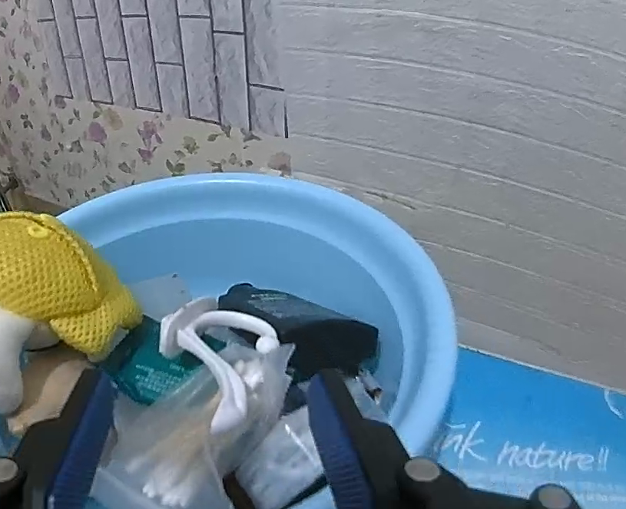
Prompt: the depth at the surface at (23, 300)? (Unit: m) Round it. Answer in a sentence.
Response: The distance between the lens and the surface at (23, 300) is 0.17 m.

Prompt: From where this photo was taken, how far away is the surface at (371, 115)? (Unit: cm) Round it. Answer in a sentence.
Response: The range from the camera to the surface at (371, 115) is 72 cm.

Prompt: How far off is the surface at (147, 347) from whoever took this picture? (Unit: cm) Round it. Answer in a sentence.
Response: The depth of the surface at (147, 347) is 21 cm.

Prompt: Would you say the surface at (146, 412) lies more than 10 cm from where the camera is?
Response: yes

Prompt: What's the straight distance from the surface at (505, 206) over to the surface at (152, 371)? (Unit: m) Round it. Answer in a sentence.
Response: The estimated distance from the surface at (152, 371) to the surface at (505, 206) is 0.64 m.

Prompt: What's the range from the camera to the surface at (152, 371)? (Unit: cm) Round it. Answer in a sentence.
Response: Seen from the camera, the surface at (152, 371) lies at a depth of 20 cm.

